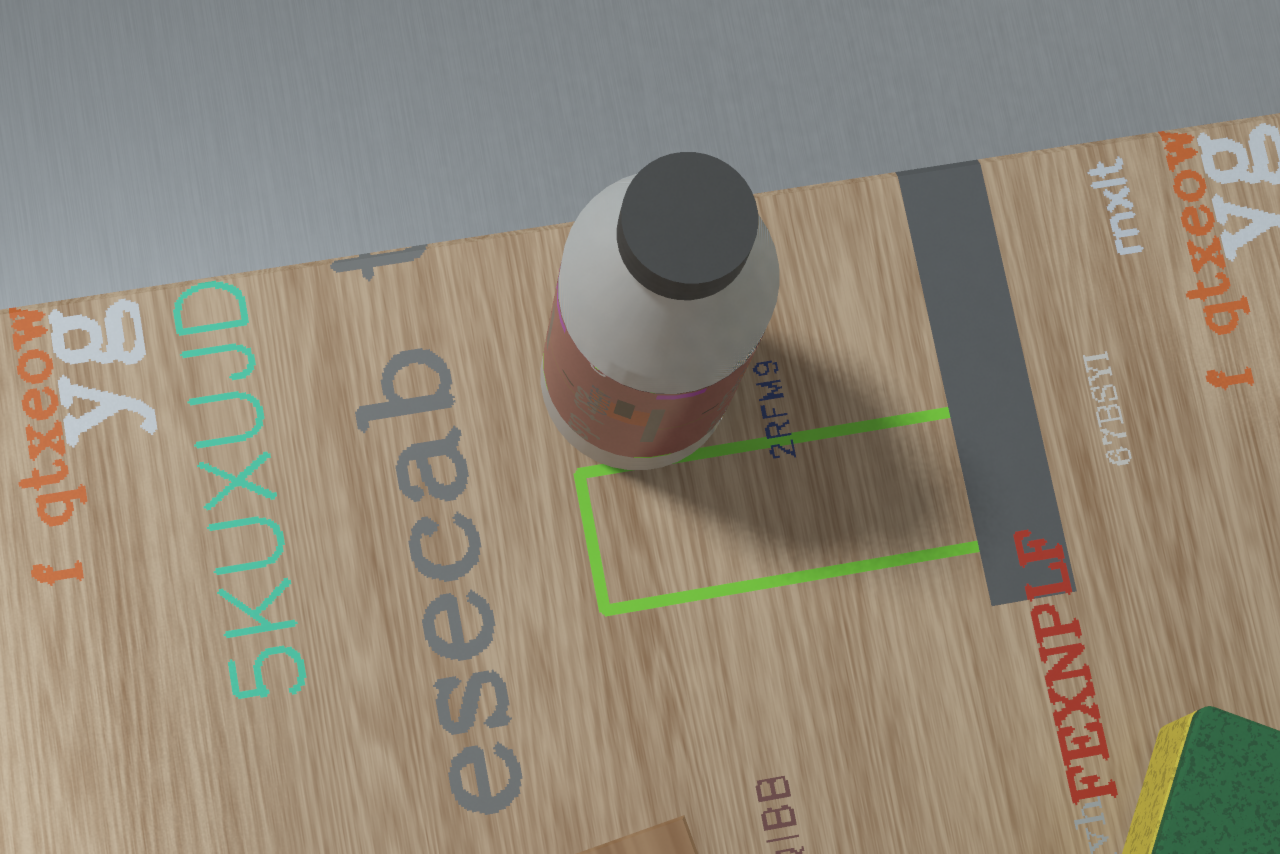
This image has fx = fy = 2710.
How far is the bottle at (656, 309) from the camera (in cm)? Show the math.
Actual span ~ 4.9 cm
Opposite edges: (556, 290), (764, 331)
Span in the image = sqrt((764 - 556)**2 + (331 - 290)**2) = 212 px
Depth = focal length * actual span / span in the image = 2710 * 4.9 / 212 = 62.6 cm
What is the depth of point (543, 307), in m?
0.724
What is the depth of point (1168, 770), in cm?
68.4
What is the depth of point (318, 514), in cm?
70.6
